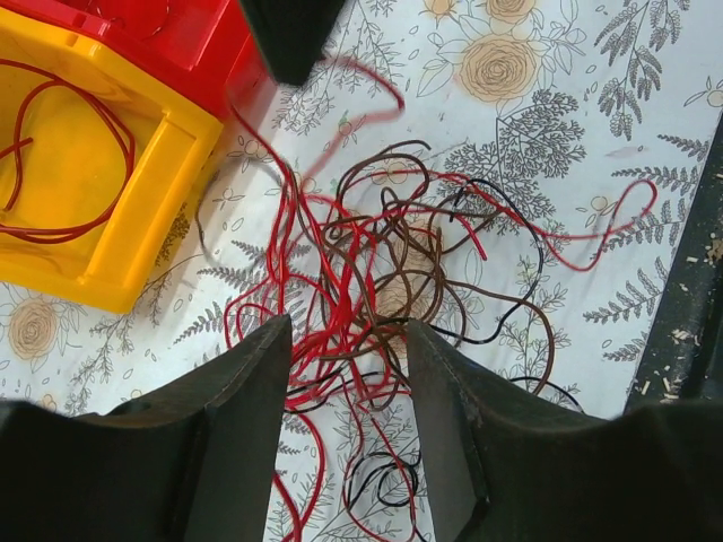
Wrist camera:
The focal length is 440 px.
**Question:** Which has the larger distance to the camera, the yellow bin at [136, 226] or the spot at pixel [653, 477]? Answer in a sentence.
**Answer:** Between the yellow bin at [136, 226] and the spot at pixel [653, 477], the greater distance from the camera belongs to the yellow bin at [136, 226].

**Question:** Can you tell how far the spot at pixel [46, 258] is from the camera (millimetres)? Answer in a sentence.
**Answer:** Seen from the camera, the spot at pixel [46, 258] lies at a depth of 234 mm.

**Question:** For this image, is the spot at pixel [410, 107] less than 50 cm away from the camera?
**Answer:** yes

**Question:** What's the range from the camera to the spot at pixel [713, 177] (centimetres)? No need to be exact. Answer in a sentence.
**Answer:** The z-distance from the camera to the spot at pixel [713, 177] is 21 cm.

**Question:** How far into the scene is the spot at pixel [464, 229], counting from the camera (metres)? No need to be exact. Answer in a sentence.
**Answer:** Relative to the camera, the spot at pixel [464, 229] sits at a depth of 0.23 m.

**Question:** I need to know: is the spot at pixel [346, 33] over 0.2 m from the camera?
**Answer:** yes

